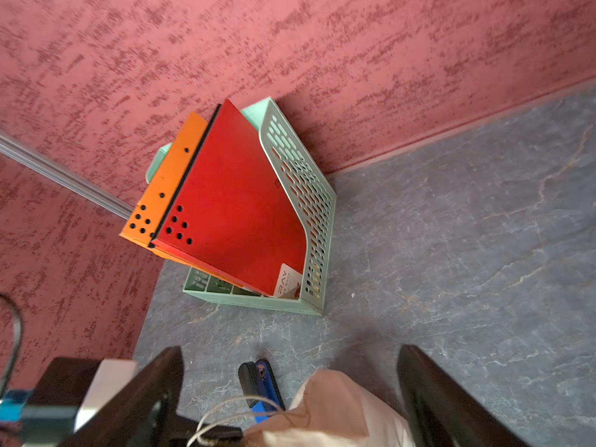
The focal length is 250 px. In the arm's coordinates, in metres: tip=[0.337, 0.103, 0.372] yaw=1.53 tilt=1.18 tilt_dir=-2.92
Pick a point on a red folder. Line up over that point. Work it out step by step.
Red folder: pixel (230, 227)
Going straight down, the gripper lands at: (428, 403)
Gap right in the picture ≈ -0.184 m
Gap up in the picture ≈ 0.200 m
Picture right, in the arm's axes = (cos(yaw), sin(yaw)) = (cos(1.53), sin(1.53)) = (0.041, 0.999)
Picture up, in the arm's axes = (-sin(yaw), cos(yaw)) = (-0.999, 0.041)
Move = gap right × picture right + gap up × picture up = -0.184 × (0.041, 0.999) + 0.200 × (-0.999, 0.041) = (-0.207, -0.176) m
Target = tip + move = (0.337, 0.103) + (-0.207, -0.176) = (0.130, -0.073) m
Length of the move = √((-0.207)² + (-0.176)²) = 0.272 m
Lined up before the move (within 0.02 m)? 0.272 ≥ 0.02, so no
